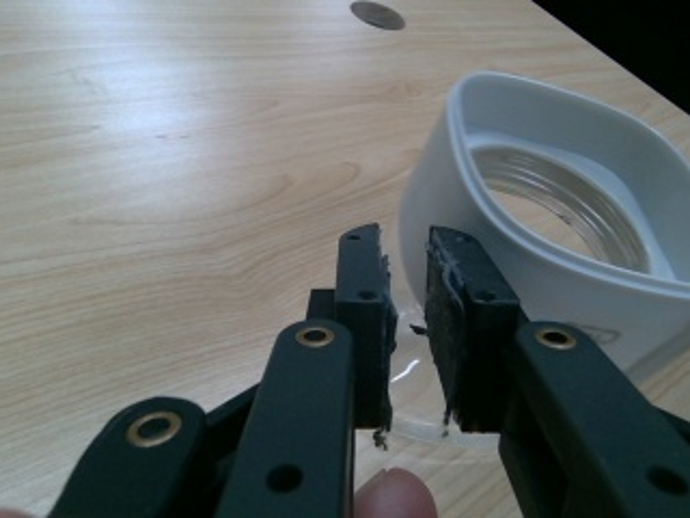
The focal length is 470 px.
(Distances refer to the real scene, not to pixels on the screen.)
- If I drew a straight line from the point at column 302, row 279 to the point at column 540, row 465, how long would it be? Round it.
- 14cm
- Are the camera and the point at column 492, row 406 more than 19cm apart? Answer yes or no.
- No
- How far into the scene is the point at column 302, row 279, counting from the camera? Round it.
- 20cm
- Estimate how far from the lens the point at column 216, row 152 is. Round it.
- 23cm
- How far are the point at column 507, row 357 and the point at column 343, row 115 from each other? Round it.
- 23cm
